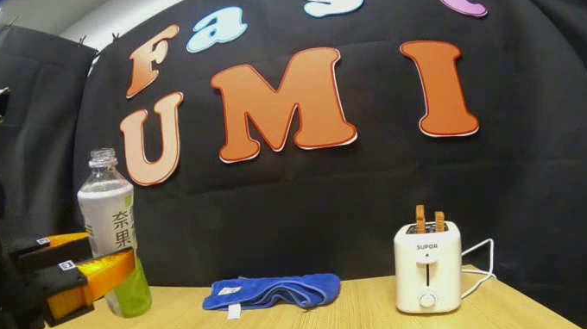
Give me the direct distance from the spot at pixel (484, 276) to the spot at pixel (308, 267). Report lengths in centimeters. Round it. Leave out the unit. 44
Can you tell me which is farther away, the spot at pixel (499, 307) or the spot at pixel (373, 315)? spot at pixel (373, 315)
what is distance between the spot at pixel (373, 315) and the spot at pixel (499, 307)
Report lengths in centimeters. Round it. Leave out the unit. 24
How far does the spot at pixel (250, 189) lie from the point of view of this shot (centimeters)? Round it. Leave out the unit. 72
If I'm looking through this camera, how far away is the spot at pixel (308, 267) (centimeters)? Round it. Leave out the unit. 66
What's the depth of the spot at pixel (255, 97) in this frame (centimeters)? Round it. Leave out the unit. 74
What's the z-distance of the spot at pixel (426, 185) from the camera (centimeters)? Round it. Leave out the unit. 58
